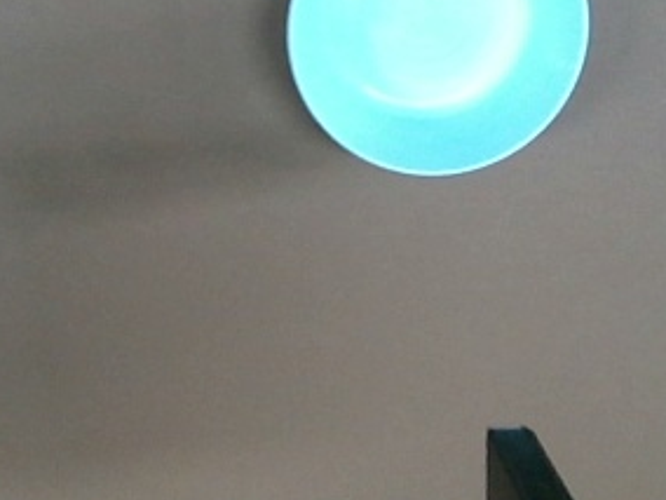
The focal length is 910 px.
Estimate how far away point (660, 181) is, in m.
0.426
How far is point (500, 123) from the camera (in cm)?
39.4
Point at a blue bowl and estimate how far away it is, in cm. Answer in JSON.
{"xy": [439, 8], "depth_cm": 40.2}
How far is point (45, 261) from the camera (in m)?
0.444
